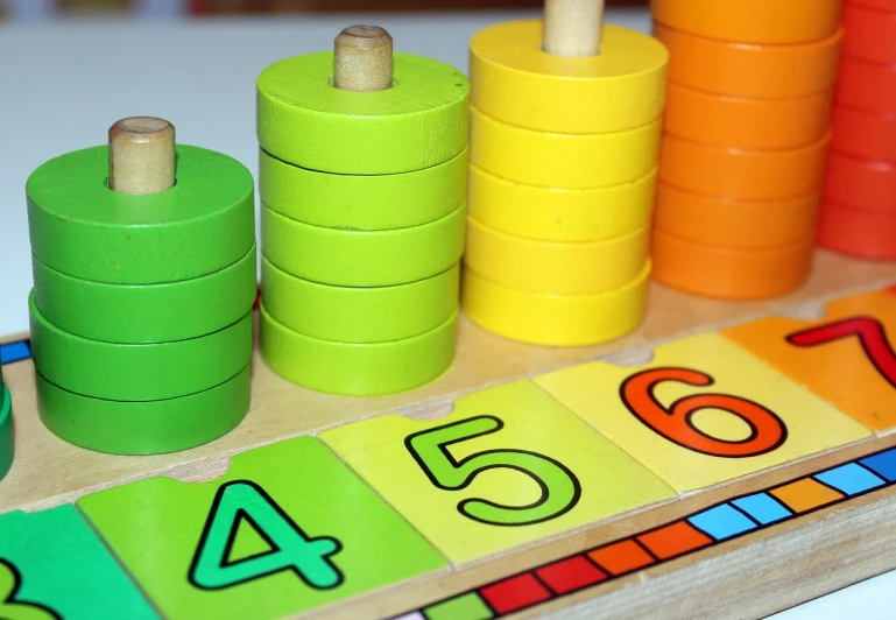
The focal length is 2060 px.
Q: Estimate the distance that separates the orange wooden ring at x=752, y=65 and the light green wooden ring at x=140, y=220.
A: Looks like 4.8 inches.
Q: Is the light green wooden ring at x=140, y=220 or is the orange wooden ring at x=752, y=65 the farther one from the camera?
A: The orange wooden ring lies farther out.
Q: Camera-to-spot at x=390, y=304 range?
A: 13.7 inches.
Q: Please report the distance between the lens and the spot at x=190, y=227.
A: Close to 12.4 inches.
